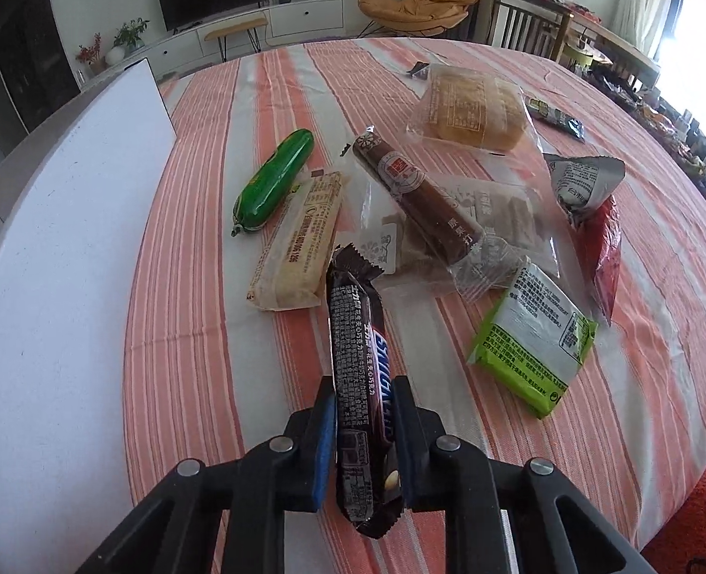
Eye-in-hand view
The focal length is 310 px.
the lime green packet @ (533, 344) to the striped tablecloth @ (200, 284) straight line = 17 centimeters.
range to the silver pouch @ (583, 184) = 14 centimeters.
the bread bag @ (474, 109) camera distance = 18 centimeters.
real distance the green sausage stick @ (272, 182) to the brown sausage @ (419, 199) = 9 centimeters.
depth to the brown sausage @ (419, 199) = 14 centimeters.
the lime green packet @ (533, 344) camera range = 11 centimeters.
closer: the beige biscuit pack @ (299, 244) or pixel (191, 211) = The beige biscuit pack @ (299, 244).
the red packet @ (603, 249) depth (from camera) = 13 centimeters.
